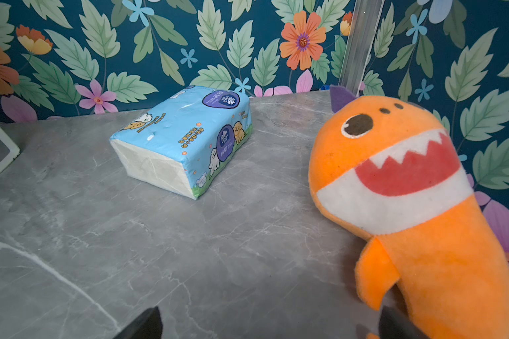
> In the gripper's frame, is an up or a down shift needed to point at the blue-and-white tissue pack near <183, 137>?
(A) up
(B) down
(A)
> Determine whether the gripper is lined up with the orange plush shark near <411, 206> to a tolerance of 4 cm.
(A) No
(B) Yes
(A)
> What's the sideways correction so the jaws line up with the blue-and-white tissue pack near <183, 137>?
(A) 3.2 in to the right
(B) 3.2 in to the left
(B)
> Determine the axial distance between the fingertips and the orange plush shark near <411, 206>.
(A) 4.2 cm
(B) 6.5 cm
(B)
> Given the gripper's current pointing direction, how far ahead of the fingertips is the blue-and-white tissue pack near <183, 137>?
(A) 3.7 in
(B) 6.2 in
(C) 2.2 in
(B)
